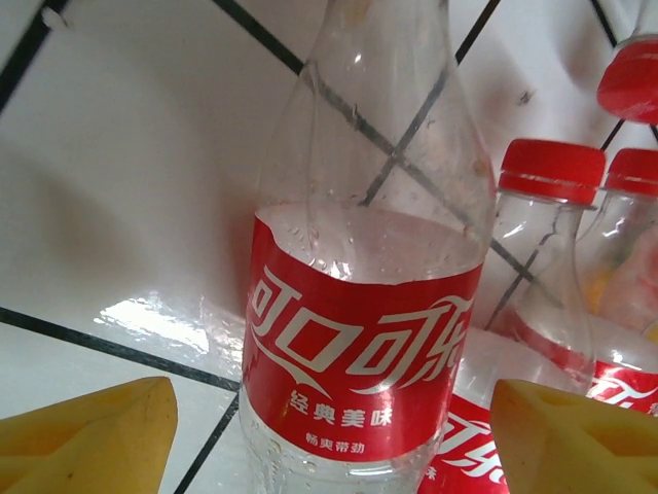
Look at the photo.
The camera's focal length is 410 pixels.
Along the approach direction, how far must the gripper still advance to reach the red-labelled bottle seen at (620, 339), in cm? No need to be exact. Roughly 6 centimetres.
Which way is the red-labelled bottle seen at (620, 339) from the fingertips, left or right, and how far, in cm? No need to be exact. Right: 11 centimetres.
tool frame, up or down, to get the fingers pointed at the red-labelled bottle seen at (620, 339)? Down.
